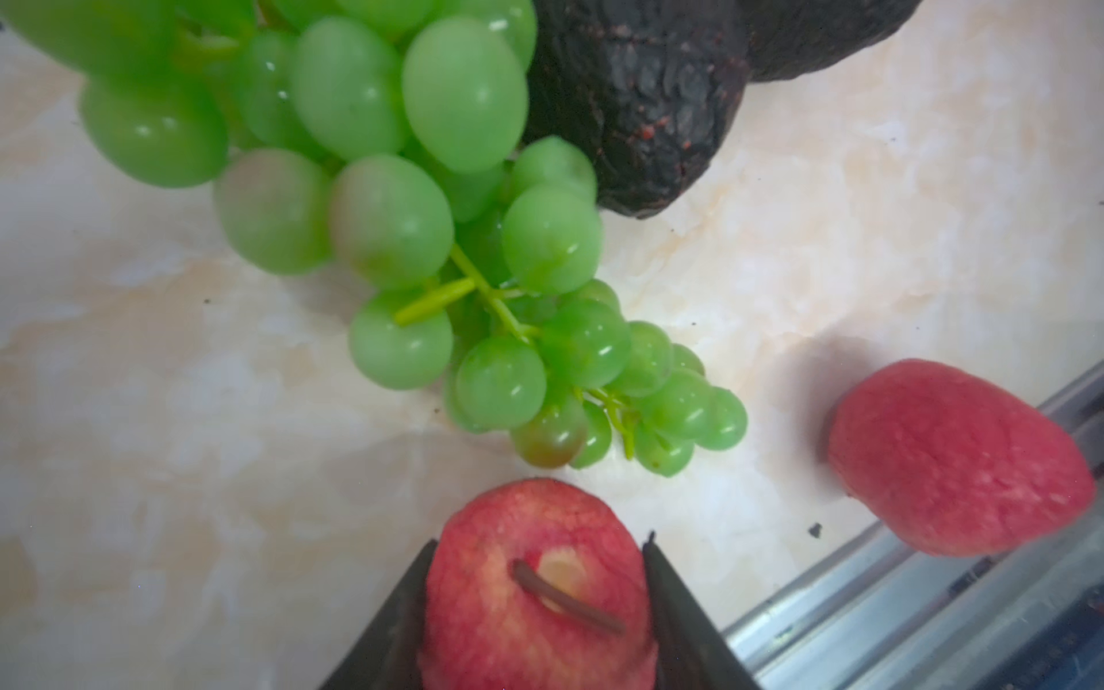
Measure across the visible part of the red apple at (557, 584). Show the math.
Actual span ~ 4.2 cm
Edge pixels: (426, 584), (647, 584)
Apparent span = 647 - 426 = 221 px
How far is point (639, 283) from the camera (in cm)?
12.9
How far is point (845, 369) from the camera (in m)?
0.152
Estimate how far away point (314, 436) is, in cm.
10.6
